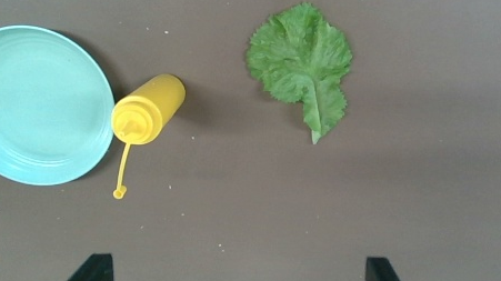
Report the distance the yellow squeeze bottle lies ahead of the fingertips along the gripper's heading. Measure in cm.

~22.8 centimeters

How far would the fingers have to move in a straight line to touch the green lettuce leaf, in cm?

~37.9 centimeters

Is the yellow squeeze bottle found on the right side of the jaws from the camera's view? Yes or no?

No

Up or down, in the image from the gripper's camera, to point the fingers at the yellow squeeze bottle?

Up

